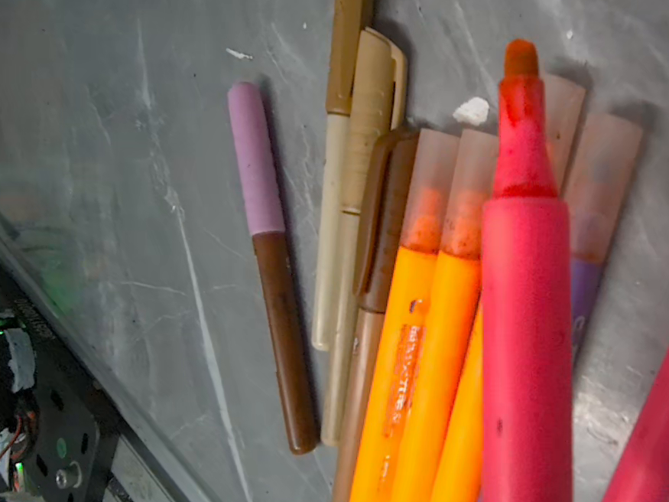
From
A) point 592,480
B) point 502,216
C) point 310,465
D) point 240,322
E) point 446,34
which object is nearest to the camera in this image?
point 502,216

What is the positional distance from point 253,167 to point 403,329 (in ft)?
0.311

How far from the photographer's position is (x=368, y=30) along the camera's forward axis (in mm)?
178

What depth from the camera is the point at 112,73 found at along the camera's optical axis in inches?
13.06

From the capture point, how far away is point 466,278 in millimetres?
150

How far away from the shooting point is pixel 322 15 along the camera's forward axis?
0.700ft

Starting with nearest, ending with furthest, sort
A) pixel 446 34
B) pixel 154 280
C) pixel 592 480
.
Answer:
pixel 592 480
pixel 446 34
pixel 154 280

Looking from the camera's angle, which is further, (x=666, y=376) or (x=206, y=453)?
(x=206, y=453)

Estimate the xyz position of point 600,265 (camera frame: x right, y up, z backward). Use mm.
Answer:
(70, -4, -125)

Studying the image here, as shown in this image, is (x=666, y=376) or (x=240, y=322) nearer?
(x=666, y=376)

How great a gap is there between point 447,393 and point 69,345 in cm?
27.3

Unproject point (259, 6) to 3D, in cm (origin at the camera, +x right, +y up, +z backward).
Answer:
(-2.7, 9.6, -24.1)

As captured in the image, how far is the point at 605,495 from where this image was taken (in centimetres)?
12.1

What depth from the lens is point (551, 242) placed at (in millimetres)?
73

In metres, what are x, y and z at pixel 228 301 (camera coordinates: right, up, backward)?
(-0.041, -0.021, -0.257)

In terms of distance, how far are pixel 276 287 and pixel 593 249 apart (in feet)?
0.419

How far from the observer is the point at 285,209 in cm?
22.9

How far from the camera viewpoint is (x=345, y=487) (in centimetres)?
18.7

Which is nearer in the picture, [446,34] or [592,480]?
[592,480]

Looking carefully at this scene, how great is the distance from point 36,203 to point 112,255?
94 millimetres

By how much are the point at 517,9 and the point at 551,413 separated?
0.123 m

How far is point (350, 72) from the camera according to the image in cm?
18.4
